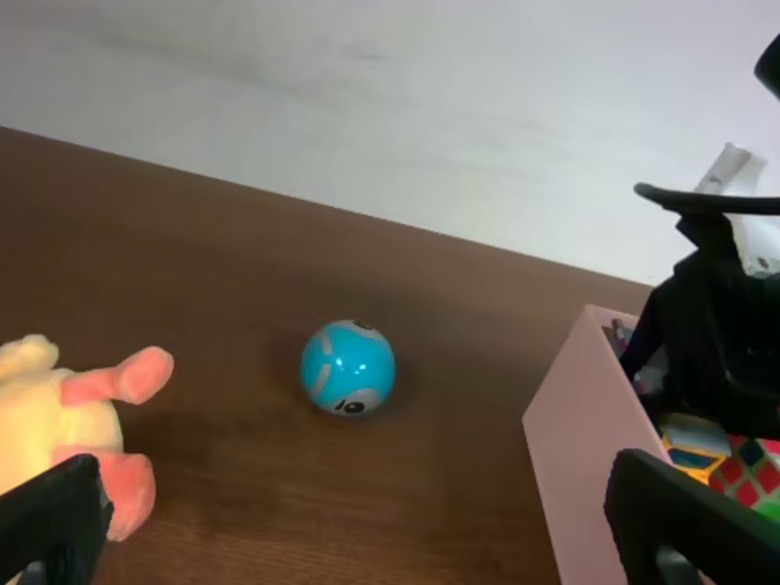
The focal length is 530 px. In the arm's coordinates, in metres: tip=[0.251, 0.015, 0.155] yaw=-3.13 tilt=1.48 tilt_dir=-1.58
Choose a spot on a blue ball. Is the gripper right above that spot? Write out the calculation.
Blue ball: at (348, 371)
Going straight down, the gripper lands: below the picture
Error right in the picture ~ 0.022 m
Error up in the picture ~ 0.177 m
Picture right, in the arm's axes = (cos(yaw), sin(yaw)) = (cos(-3.13), sin(-3.13)) = (-1.000, -0.012)
Picture up, in the arm's axes = (-sin(yaw), cos(yaw)) = (0.012, -1.000)
Move = error right * picture right + error up * picture up = 0.022 * (-1.000, -0.012) + 0.177 * (0.012, -1.000) = (-0.020, -0.177) m
Goal = tip + move = (0.251, 0.015) + (-0.020, -0.177) = (0.231, -0.162) m
Distance to move = sqrt((-0.020)**2 + (-0.177)**2) = 0.178 m
Lined up (within 0.02 m)? 0.178 >= 0.02, so no
